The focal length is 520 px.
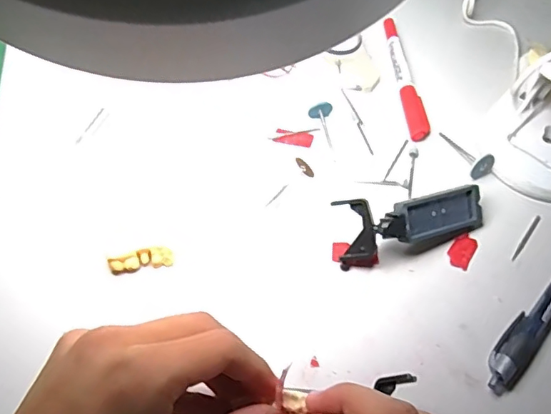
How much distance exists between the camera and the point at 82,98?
1.278 feet

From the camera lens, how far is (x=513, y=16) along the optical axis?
477mm

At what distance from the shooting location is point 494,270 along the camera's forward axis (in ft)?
1.088

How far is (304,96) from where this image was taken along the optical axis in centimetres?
41.2

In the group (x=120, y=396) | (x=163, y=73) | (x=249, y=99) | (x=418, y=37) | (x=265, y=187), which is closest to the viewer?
(x=163, y=73)

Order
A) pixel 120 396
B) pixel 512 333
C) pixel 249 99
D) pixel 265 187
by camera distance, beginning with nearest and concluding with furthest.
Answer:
pixel 120 396 → pixel 512 333 → pixel 265 187 → pixel 249 99

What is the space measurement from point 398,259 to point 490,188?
0.313 ft

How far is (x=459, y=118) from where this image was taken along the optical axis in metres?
0.401

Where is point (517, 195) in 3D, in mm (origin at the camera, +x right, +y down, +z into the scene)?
(171, -8, 366)

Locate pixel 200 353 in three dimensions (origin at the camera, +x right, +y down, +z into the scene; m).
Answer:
(-0.031, 0.060, 0.213)

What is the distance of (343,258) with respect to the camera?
12.96 inches

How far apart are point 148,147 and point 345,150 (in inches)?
5.78

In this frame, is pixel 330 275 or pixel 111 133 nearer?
pixel 330 275

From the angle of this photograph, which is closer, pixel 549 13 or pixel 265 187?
pixel 265 187

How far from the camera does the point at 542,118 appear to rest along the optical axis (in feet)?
1.281

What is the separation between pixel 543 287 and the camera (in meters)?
0.320

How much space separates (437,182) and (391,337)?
12.2 cm

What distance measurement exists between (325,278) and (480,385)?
10.7 centimetres

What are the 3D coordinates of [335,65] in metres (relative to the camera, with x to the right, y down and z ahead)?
(0.050, -0.118, 0.432)

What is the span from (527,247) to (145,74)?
279 millimetres

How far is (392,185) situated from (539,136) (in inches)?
4.61

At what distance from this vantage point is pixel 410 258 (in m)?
0.336

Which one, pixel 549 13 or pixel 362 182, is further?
pixel 549 13
